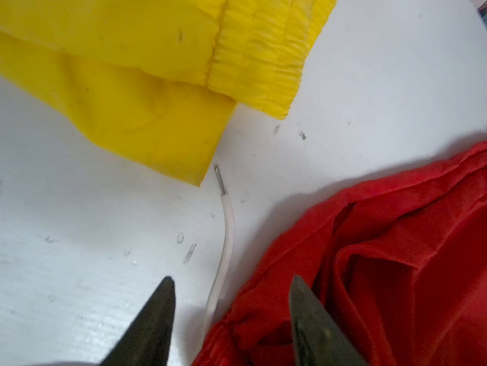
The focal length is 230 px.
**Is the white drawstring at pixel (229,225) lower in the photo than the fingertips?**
No

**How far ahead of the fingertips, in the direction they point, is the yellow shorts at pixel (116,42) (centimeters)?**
About 4 centimeters

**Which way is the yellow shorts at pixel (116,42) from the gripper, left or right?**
Left

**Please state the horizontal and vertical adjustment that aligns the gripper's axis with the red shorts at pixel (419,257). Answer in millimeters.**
Right 146 millimeters; down 57 millimeters

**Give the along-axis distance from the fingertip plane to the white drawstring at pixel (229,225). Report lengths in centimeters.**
About 5 centimeters

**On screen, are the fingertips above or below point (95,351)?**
Above

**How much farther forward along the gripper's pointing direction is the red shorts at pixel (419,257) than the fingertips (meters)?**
About 0.06 meters

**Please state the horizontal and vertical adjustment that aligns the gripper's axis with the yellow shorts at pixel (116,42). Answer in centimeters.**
Left 5 centimeters; up 8 centimeters

